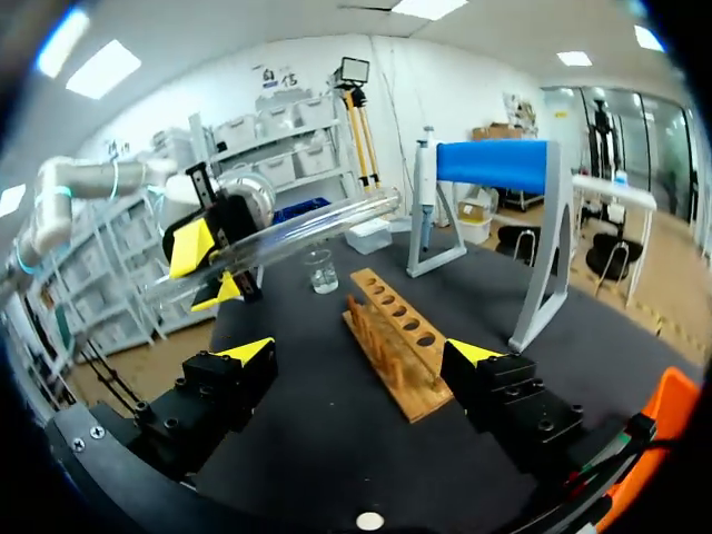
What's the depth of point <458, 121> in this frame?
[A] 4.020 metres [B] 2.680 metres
B
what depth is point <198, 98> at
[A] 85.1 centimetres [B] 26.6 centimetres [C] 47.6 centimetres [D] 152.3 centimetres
D
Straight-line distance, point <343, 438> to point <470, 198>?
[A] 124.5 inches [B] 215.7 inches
A
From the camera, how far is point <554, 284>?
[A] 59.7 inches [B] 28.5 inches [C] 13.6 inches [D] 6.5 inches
C
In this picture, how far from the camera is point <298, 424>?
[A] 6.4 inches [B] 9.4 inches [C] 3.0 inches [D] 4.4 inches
B
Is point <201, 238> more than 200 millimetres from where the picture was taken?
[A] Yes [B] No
B
